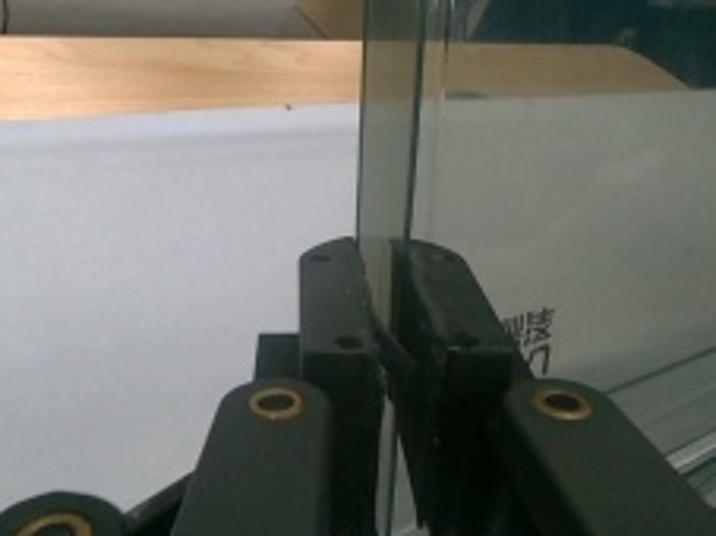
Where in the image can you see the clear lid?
(645, 212)

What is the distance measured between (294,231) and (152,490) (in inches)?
4.27

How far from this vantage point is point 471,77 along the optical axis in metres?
0.128

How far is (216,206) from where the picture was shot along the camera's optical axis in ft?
0.754

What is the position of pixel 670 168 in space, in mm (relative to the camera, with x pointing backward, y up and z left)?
(-179, 25, -78)

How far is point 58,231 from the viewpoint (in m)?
0.198

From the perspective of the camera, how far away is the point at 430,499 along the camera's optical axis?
0.085 meters

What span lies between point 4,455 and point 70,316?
1.72 inches

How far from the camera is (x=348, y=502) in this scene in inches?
3.31

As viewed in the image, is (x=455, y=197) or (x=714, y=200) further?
(x=714, y=200)

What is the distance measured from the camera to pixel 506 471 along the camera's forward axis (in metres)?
0.075

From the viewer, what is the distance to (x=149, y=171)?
0.765ft

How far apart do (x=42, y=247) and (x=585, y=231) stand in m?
0.146

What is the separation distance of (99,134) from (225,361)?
0.109m

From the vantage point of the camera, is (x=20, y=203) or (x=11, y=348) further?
(x=20, y=203)

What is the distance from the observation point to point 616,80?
0.520 ft

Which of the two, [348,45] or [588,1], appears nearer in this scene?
[588,1]

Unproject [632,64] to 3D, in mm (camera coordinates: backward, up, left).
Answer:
(-160, 46, -61)
